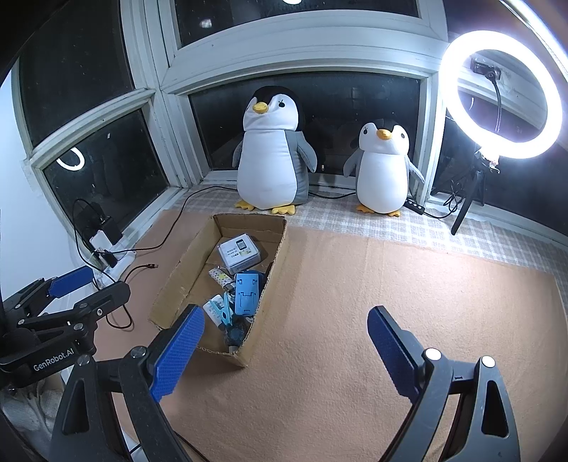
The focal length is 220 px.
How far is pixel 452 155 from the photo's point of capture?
37.6cm

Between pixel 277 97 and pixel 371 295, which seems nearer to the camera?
pixel 371 295

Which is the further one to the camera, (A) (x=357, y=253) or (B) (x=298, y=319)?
(A) (x=357, y=253)

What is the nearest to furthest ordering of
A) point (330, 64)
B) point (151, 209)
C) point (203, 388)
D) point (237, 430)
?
1. point (237, 430)
2. point (203, 388)
3. point (330, 64)
4. point (151, 209)

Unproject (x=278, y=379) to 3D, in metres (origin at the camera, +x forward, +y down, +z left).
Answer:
(0.266, 0.185, 0.010)

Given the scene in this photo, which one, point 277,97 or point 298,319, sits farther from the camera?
point 277,97

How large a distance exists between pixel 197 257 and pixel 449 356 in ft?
1.582

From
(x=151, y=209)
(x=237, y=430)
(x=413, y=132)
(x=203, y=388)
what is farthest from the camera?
(x=151, y=209)

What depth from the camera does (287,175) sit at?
0.474m

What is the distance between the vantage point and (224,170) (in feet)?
2.284

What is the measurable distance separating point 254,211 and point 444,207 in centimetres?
51.3

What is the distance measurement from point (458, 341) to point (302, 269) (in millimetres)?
311

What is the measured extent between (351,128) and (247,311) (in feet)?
1.558

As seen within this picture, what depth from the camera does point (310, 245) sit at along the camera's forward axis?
43.8 cm

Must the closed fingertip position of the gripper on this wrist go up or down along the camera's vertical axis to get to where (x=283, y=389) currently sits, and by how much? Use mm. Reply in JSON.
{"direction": "down", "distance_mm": 158}

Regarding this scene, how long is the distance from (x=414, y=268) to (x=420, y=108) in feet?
1.180

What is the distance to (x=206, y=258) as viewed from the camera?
0.434m

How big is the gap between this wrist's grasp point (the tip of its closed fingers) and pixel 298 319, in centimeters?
21.6

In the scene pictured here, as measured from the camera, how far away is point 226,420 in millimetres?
225

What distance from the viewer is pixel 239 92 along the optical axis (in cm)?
47.9

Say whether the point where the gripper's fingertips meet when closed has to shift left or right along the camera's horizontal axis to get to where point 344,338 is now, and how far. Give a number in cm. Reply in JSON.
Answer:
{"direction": "right", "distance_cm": 8.7}

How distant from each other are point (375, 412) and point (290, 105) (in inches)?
22.35

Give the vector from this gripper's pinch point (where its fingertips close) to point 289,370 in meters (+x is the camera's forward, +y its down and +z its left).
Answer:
(0.145, 0.137, -0.005)

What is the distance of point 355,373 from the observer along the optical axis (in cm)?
25.6

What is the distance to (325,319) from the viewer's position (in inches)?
12.76

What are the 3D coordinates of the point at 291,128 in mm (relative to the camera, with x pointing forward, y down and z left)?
(429, -258, -15)

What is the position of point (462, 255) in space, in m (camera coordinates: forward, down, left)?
(0.357, 0.019, -0.380)
